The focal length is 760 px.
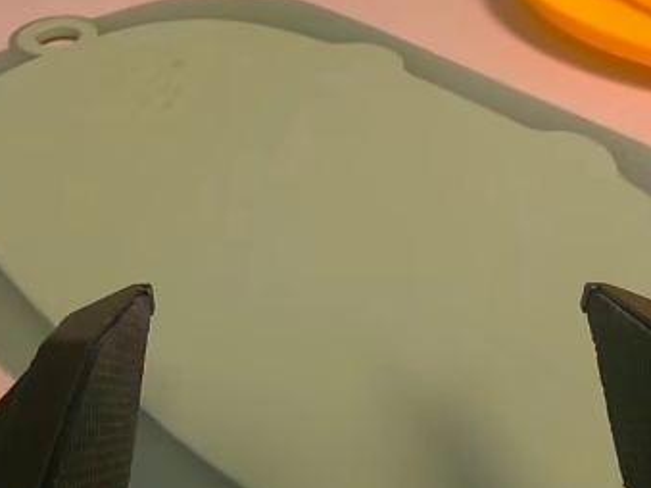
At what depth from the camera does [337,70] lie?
1.079 ft

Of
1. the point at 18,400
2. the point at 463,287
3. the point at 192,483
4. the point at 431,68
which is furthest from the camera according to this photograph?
the point at 431,68

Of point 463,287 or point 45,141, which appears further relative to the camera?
point 45,141

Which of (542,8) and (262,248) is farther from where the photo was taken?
(542,8)

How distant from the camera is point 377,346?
0.21m

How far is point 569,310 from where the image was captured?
0.23 m

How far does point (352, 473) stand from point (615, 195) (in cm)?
14.7

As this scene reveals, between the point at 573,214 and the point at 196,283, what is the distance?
0.13m

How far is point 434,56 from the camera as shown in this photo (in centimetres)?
34.4

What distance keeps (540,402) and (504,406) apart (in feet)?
0.03

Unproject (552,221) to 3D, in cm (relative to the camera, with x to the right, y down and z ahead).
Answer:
(7.6, -0.7, 25.5)

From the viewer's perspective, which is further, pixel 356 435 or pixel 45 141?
pixel 45 141

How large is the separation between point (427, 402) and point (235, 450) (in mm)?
52

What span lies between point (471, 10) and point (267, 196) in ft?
0.60

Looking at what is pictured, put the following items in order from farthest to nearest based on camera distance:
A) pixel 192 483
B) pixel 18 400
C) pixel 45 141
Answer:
1. pixel 45 141
2. pixel 192 483
3. pixel 18 400

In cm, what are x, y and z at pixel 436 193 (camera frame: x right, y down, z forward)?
(3.9, -1.8, 26.6)

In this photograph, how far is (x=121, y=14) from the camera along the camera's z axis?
371mm

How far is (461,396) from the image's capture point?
0.657ft

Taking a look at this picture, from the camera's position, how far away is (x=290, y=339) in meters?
0.21

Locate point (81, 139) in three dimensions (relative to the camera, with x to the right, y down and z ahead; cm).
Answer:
(-9.3, -4.0, 28.7)

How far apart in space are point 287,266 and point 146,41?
0.16 meters

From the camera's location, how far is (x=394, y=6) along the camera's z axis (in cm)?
38.4

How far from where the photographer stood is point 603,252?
9.60 inches
